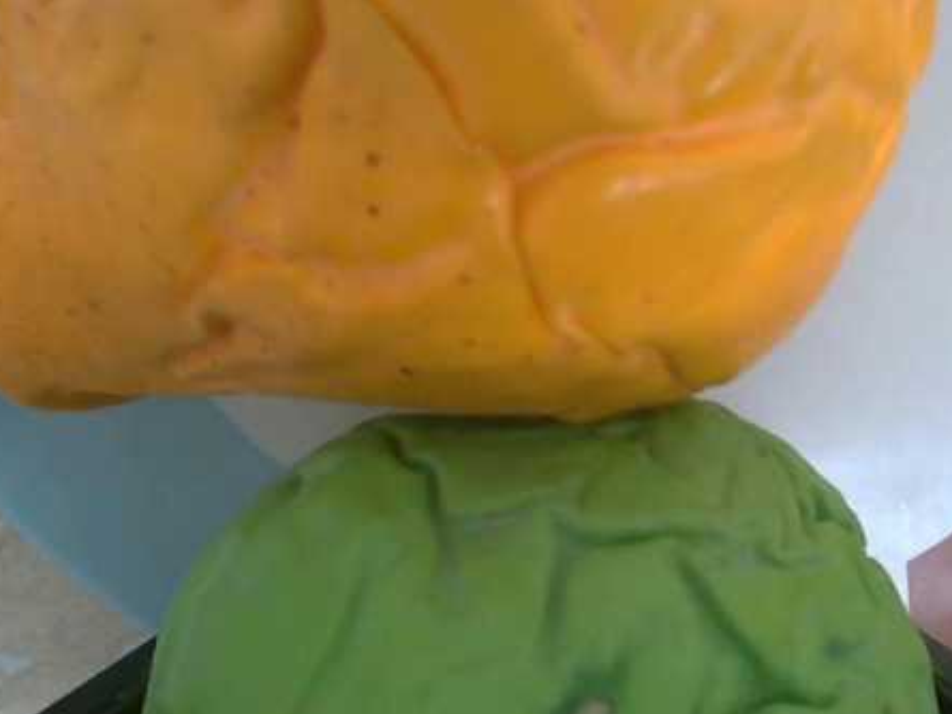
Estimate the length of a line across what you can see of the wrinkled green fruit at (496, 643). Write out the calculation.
True size ≈ 6.7 cm
Opposite edges: (159, 643), (923, 643)
Size in the image = 923 - 159 = 764 px
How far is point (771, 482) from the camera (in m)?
0.07
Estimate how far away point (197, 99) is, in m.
0.05
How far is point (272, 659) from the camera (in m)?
0.06
